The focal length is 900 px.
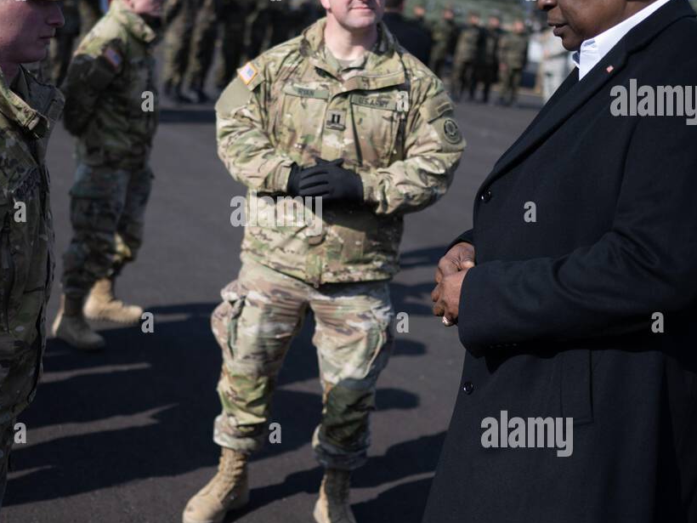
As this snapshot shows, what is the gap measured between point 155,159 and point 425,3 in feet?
48.3

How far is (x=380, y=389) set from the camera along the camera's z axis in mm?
5789

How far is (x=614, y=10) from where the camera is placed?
7.19 feet

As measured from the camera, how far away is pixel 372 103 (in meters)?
3.90

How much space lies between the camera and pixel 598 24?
223 centimetres

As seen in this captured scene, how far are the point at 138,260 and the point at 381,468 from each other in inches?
143

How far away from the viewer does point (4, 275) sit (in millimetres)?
2483

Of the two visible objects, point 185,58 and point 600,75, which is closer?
point 600,75

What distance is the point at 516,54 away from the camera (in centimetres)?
2130

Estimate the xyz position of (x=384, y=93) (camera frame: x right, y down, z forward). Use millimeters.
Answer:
(154, -728, 3907)

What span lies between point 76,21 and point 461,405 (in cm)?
1127

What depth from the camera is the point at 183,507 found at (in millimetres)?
4224

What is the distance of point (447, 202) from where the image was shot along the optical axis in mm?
11482

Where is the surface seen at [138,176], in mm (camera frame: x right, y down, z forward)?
(-1469, -594, 6185)

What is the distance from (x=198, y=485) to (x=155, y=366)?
1427mm

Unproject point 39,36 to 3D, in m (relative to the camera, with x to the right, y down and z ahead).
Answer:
(-0.89, -0.65, 2.52)

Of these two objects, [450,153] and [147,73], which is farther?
[147,73]

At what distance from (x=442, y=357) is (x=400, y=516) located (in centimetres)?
217

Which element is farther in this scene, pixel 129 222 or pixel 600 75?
pixel 129 222

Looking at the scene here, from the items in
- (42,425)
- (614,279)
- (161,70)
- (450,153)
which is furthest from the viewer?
(161,70)

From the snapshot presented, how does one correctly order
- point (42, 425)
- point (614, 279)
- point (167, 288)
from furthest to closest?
point (167, 288), point (42, 425), point (614, 279)

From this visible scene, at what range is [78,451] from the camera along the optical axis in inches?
179

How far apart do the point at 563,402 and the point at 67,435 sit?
3.27 meters
